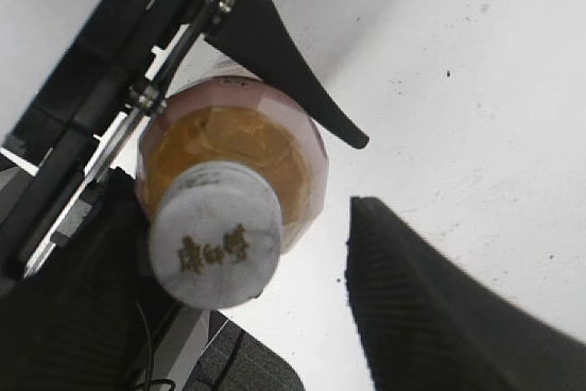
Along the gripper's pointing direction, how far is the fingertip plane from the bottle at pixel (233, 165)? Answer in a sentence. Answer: The gripper's remaining advance to be level with the bottle at pixel (233, 165) is 0.015m.
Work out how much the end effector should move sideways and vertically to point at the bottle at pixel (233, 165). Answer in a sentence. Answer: The in-plane displacement between the gripper axis and the bottle at pixel (233, 165) amounts to 0.002m left and 0.011m up.
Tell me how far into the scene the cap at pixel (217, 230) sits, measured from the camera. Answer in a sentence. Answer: Along the camera's viewing axis, the cap at pixel (217, 230) is 0.116m out.
